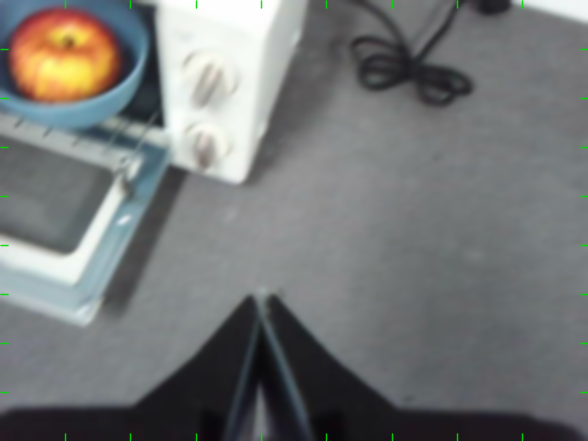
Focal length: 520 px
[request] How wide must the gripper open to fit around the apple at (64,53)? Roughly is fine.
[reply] 8 cm.
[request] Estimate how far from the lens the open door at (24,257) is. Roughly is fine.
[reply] 40 cm.
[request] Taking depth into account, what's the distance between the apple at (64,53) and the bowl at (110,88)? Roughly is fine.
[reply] 4 cm.
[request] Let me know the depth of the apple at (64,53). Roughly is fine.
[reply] 36 cm.
